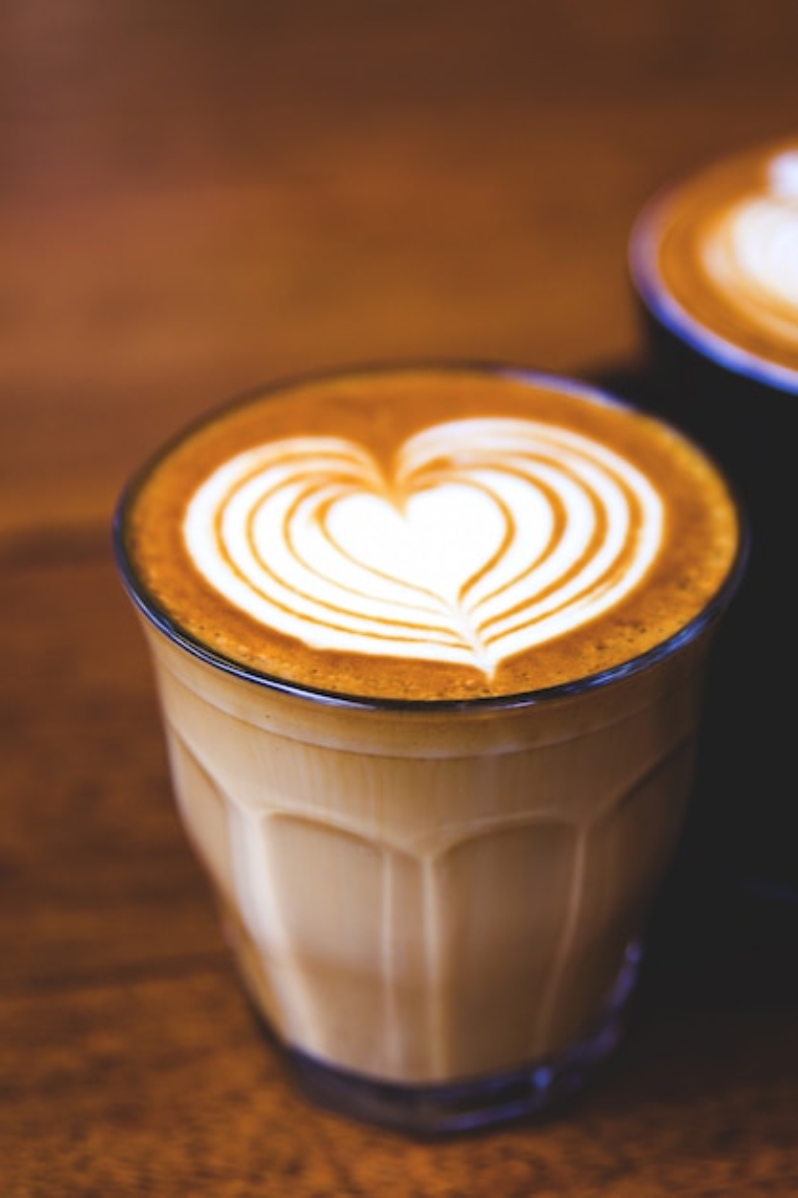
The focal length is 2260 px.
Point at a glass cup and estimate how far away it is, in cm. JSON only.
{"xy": [431, 833], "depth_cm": 29.2}
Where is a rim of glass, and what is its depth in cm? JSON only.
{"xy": [416, 705], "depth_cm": 27.5}
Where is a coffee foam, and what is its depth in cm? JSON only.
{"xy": [433, 536], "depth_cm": 31.5}
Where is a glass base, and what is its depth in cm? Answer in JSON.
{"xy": [469, 1091], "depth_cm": 33.0}
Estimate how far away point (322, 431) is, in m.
0.34
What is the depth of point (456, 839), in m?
0.29
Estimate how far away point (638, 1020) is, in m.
0.34
